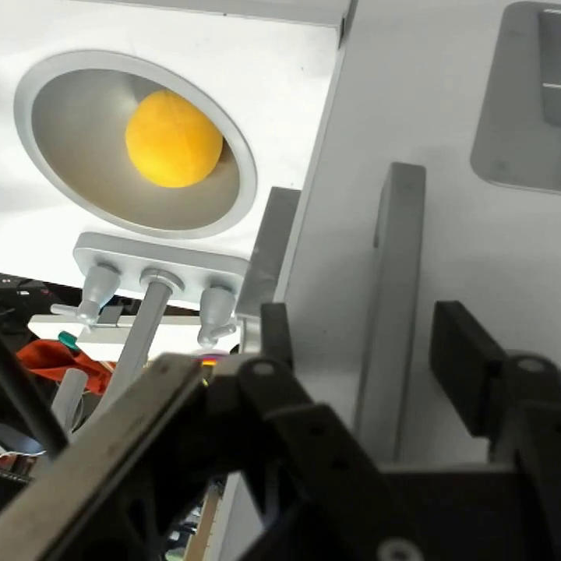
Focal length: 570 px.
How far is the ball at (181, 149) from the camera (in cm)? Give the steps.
Real span: about 6.4 cm
Edges: (131, 117), (213, 170)
Apparent span = sqrt((213 - 131)^2 + (170 - 117)^2) = 98 px
Depth = focal length * real span / apparent span = 570 * 6.4 / 98 = 37.2 cm
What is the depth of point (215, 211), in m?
0.411
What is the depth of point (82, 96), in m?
0.368
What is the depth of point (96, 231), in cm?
46.4
